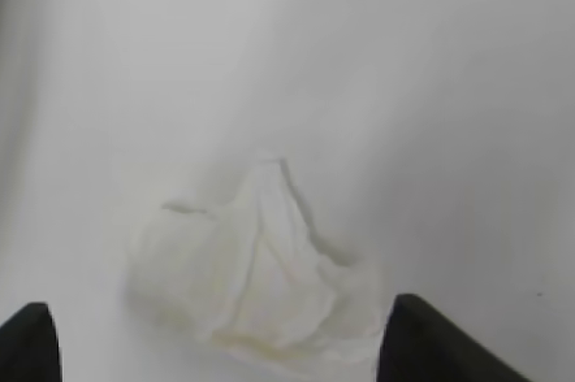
### Horizontally speaking, is the wad right of the tool tip? True or false?
True

### How far must the end effector move forward until its tips are level with the wad?
4 cm

